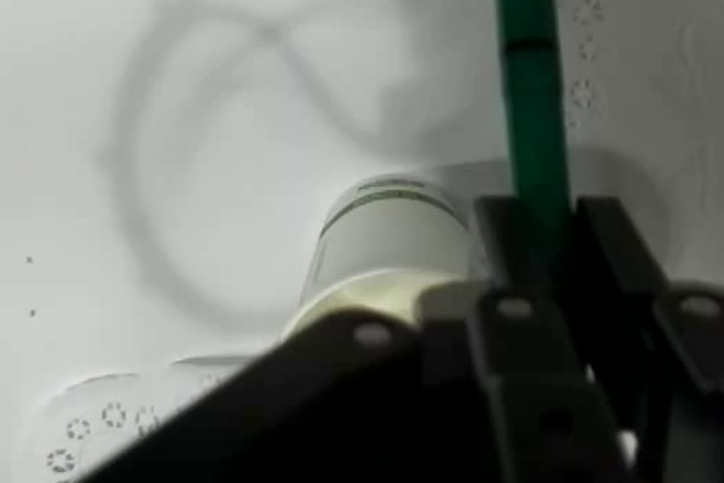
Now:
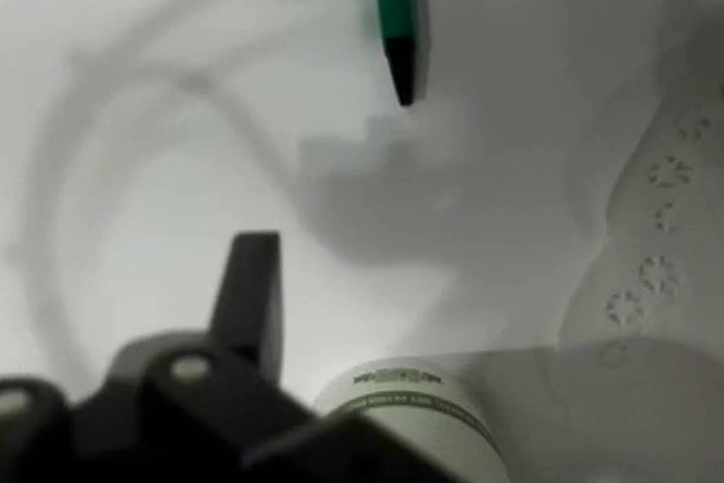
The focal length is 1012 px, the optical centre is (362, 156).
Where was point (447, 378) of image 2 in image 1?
[428, 183]
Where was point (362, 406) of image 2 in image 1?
[364, 200]
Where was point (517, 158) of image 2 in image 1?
[472, 7]
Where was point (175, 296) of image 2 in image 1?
[217, 130]
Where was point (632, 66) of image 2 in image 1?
out of view
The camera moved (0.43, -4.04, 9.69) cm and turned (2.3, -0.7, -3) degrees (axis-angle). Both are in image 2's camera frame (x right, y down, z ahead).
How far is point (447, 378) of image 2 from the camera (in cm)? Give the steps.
Same point in image 1: (428, 183)
Lens distortion: small
With the camera's turn undone = (428, 183) rotated by (-2.3, 0.7, 3) degrees = (438, 227)
Shift in y = 227 − 378 = -151 px
Pixels from centre = 227 − 156 = 71 px
Depth = (focal length × move down − pixels from centre × move ahead) ÷ shift = (1012 × (-4.04) − 71 × 9.69) ÷ (-151) = (-4088.48 − 687.99) ÷ (-151) = -4776.47 ÷ (-151) = 31.6 cm
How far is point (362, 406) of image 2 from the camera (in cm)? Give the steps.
Same point in image 1: (364, 200)
Lens distortion: small
With the camera's turn undone = (364, 200) rotated by (-2.3, 0.7, 3) degrees = (373, 241)
Shift in y = 241 − 406 = -165 px
Pixels from centre = 241 − 156 = 85 px
Depth = (focal length × move down − pixels from centre × move ahead) ÷ shift = (1012 × (-4.04) − 85 × 9.69) ÷ (-165) = (-4088.48 − 823.65) ÷ (-165) = -4912.13 ÷ (-165) = 29.8 cm
